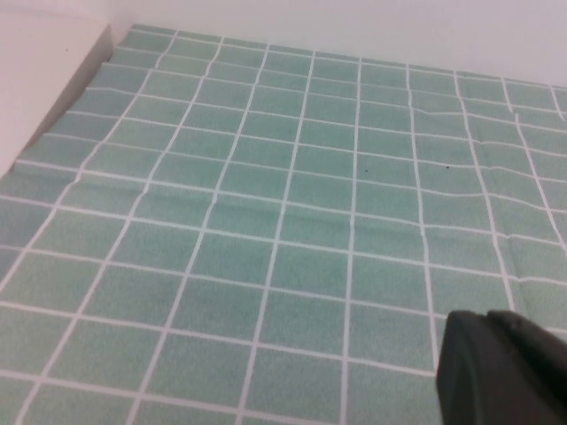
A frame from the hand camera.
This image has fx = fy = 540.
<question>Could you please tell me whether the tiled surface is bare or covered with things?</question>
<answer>The tiled surface in view is bare, apart from the dark object overlapping it at the corner of the picture.</answer>
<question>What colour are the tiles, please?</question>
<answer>Muted grey-green.</answer>
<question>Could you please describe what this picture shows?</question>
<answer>A tiled surface with pale grout lines fills most of the view, with plain pale areas along the top and upper left and a dark object at the lower right corner.</answer>
<question>How far away from the viewer does the spot at pixel x=115, y=166 sit?</question>
<answer>43.9 cm.</answer>
<question>How far back from the lens is the spot at pixel x=350, y=163?</question>
<answer>46.3 cm.</answer>
